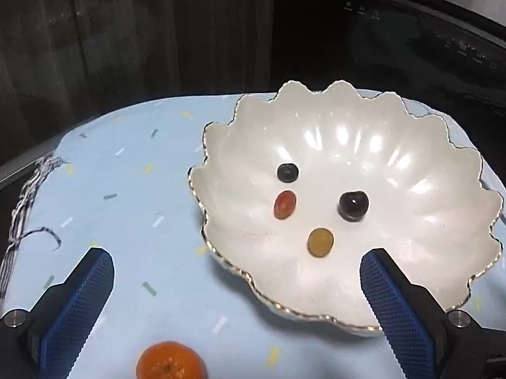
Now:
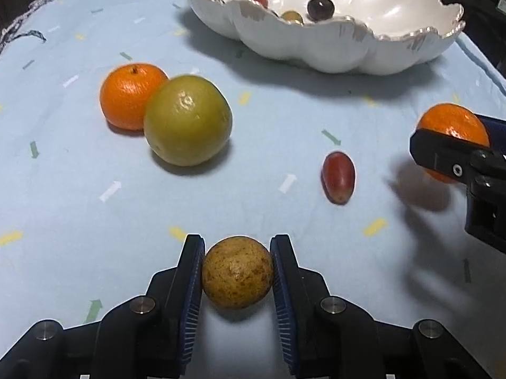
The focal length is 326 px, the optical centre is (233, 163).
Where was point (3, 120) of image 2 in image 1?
hidden
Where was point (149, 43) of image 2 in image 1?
[172, 268]
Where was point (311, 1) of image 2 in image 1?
[342, 197]
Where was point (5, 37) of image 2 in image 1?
[16, 225]
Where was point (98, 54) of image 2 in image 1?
[121, 283]
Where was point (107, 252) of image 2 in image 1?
out of view
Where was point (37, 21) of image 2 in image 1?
[47, 206]
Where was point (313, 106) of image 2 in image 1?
[337, 359]
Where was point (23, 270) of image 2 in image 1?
out of view
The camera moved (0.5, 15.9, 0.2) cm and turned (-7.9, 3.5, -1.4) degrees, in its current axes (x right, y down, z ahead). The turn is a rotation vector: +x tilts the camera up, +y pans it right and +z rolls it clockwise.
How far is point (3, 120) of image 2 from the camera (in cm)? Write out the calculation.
Same point in image 1: hidden, so can't triangulate
Estimated depth ≈ 19.7 cm
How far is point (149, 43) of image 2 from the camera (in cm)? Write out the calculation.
Same point in image 1: (172, 268)
Lens distortion: too large to triangulate
Estimated depth ≈ 27.0 cm
